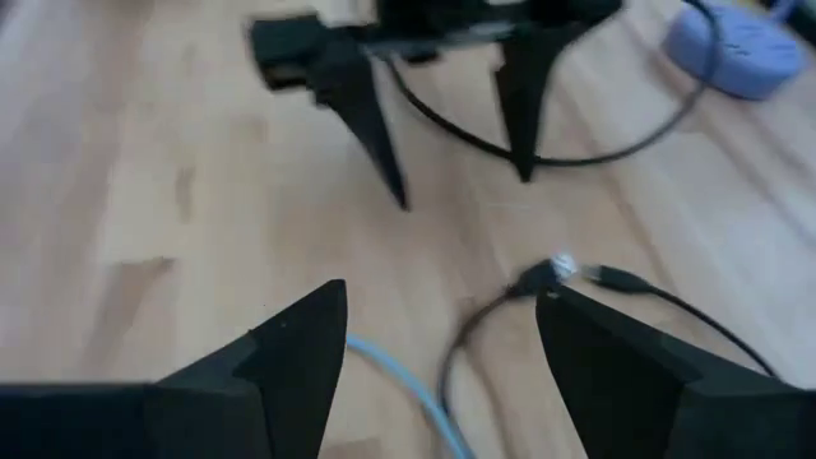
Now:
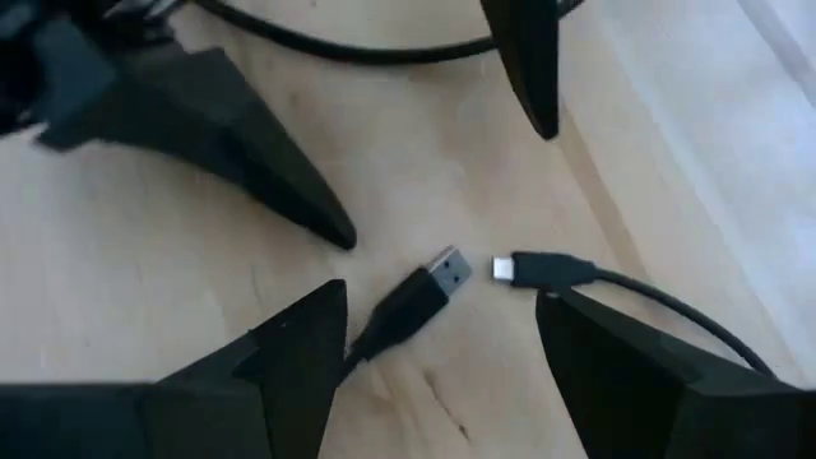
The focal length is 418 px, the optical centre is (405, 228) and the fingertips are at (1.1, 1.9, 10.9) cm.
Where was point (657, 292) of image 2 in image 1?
[691, 307]
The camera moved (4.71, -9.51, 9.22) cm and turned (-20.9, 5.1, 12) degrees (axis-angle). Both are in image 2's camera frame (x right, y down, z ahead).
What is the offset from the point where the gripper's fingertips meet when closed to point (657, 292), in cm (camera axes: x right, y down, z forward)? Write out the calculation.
In image 1: (691, 307)
Lens distortion: small
Without the rotation = (691, 307) rotated by (20.9, -5.1, -12) degrees = (639, 98)
Disparity in y = 98 - 292 = -194 px
Pixels from centre = 98 - 228 = -130 px
Depth = (focal length * move down - pixels from centre * move ahead) / disparity = (418 * (-9.51) - (-130) * 9.22) / (-194) = (-3975.18 - (-1198.6)) / (-194) = -2776.58 / (-194) = 14.3 cm
Right of the camera = (x - centre x) * depth / focal length = (657 - 405) * 14.3 / 418 = 8.6 cm
Down from the camera = (y - centre y) * depth / focal length = (292 - 228) * 14.3 / 418 = 2.2 cm
Offset = (right, down, depth) - fingertips = (8.6, 2.2, 14.3) - (1.1, 1.9, 10.9) = (7.5, 0.3, 3.4) cm
Between the fingers? no
